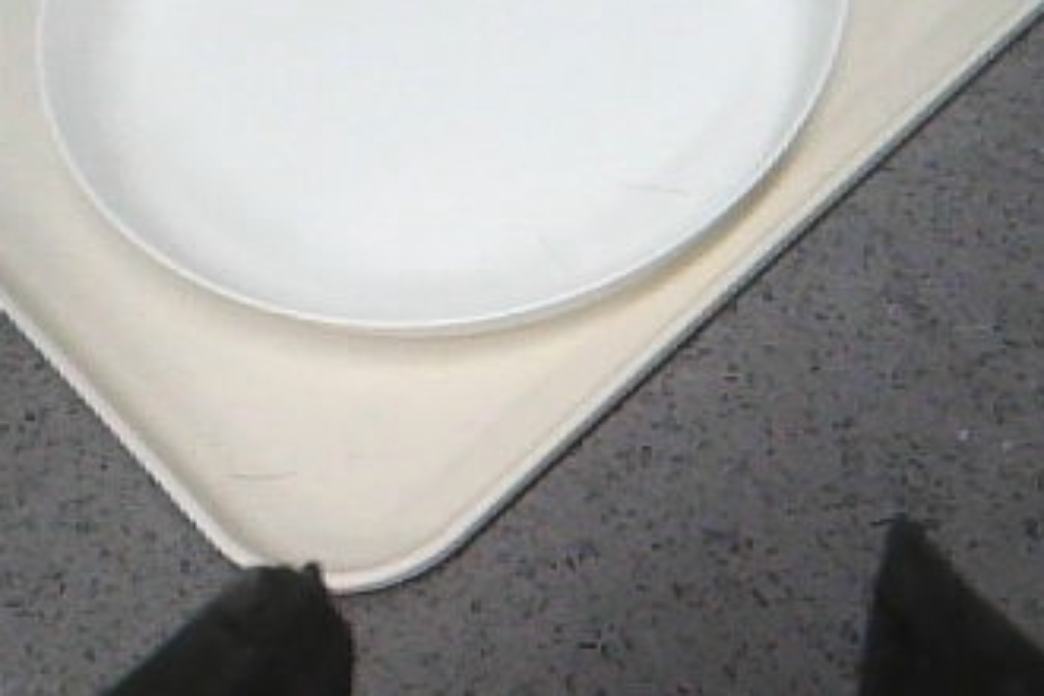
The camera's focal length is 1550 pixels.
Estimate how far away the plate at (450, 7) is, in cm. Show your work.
True size ≈ 18.2 cm
Edges: (42, 11), (843, 11)
Size in pixels = 843 − 42 = 801 px
Distance from the camera = focal length × true size / size in pixels = 1550 × 18.2 / 801 = 35.2 cm
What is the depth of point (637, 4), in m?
0.36
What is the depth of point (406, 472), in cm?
31.4
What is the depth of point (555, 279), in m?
0.33
